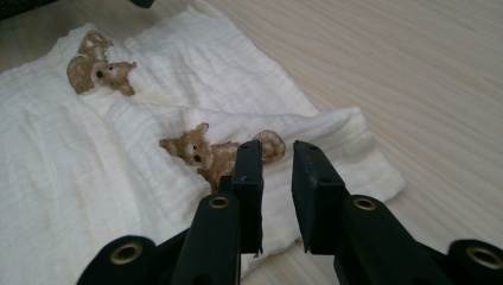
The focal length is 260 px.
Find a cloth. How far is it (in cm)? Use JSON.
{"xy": [96, 187], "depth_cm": 16.6}
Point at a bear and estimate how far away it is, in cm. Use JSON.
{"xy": [91, 73], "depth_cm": 20.5}
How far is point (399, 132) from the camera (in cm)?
17.7
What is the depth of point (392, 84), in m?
0.200
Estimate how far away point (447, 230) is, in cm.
14.2
